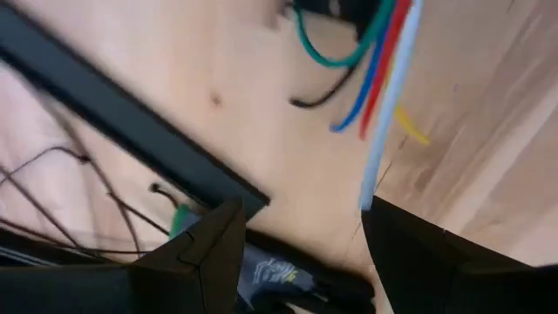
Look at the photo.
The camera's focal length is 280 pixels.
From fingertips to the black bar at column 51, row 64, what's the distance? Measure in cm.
24.6 centimetres
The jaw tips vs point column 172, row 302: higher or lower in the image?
higher
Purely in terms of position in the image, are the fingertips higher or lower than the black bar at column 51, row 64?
lower
